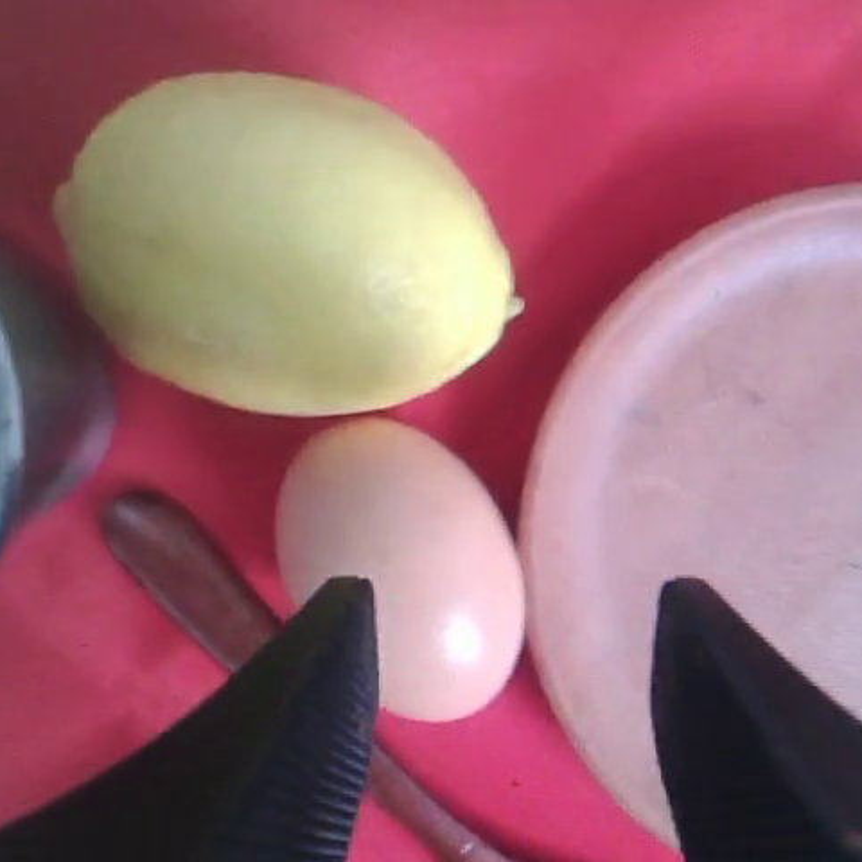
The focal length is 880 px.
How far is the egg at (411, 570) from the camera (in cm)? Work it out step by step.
Actual size ≈ 5.6 cm
Edge pixels: (306, 445), (506, 683)
Size in the image = √((506 − 306)² + (683 − 445)²) = 311 px
Depth = focal length × actual size ÷ size in the image = 880 × 5.6 ÷ 311 = 15.8 cm
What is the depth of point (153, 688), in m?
0.177
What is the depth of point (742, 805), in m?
0.084
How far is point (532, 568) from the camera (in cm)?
17.2
